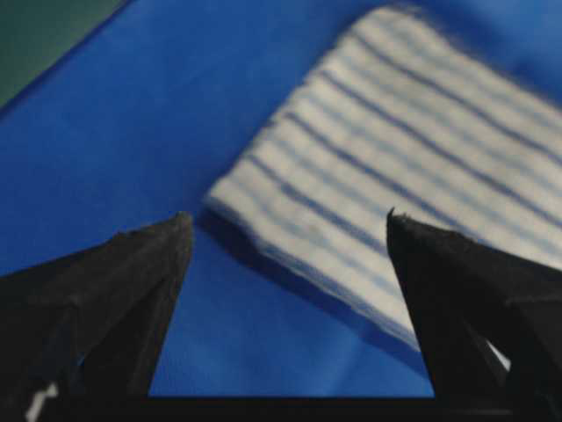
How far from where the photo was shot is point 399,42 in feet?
0.90

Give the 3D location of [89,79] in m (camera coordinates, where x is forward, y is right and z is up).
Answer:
(0.249, -0.081, 0.056)

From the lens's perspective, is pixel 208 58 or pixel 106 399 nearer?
pixel 106 399

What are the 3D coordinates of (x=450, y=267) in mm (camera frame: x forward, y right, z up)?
(114, 37, -13)

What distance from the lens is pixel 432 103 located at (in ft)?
0.86

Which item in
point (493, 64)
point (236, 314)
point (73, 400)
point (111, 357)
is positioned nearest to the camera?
point (73, 400)

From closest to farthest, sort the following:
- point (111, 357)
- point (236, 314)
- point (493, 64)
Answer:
point (111, 357), point (236, 314), point (493, 64)

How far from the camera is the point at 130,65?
0.25 meters

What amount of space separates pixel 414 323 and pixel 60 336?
87mm

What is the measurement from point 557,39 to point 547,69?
21 mm

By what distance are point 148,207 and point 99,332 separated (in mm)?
132

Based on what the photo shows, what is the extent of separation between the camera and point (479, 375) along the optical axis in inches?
4.84

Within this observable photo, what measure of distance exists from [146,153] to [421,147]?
0.12 metres

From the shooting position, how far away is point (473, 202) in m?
0.24

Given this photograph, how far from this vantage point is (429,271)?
0.13m

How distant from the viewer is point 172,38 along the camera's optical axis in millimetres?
263

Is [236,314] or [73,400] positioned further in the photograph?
[236,314]

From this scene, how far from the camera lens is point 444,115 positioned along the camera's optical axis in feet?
0.85

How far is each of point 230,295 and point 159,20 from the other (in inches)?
5.38

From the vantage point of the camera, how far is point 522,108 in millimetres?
265

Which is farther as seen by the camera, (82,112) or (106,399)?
(82,112)

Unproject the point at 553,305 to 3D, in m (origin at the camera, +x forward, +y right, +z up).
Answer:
(0.091, 0.046, -0.016)
